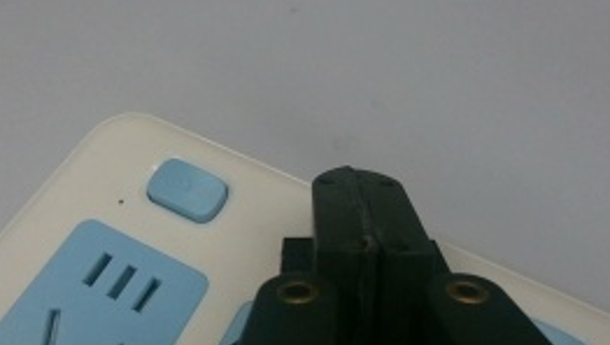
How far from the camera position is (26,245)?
0.110m

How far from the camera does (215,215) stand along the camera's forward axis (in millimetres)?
115

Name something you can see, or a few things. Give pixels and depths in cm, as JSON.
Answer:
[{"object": "blue socket", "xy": [94, 297], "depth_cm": 10.4}, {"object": "power strip", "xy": [36, 255], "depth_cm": 10.9}]

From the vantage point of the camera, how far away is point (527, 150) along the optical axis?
0.163 metres

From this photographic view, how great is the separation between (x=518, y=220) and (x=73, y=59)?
157mm

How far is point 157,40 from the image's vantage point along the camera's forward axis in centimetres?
18.4

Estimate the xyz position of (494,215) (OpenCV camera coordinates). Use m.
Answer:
(0.056, 0.013, 0.150)

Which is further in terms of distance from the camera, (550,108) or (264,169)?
(550,108)

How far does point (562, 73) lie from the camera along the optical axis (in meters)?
0.182

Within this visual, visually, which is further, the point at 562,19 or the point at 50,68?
the point at 562,19

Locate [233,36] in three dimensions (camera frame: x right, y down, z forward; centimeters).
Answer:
(-2.6, -5.0, 18.6)

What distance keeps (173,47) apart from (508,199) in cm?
12.5

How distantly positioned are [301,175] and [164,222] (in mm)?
53

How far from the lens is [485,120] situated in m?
0.169

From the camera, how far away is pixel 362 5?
19.8cm

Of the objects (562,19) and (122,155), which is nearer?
(122,155)

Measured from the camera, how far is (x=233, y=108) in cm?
16.9

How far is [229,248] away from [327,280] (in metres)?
0.041
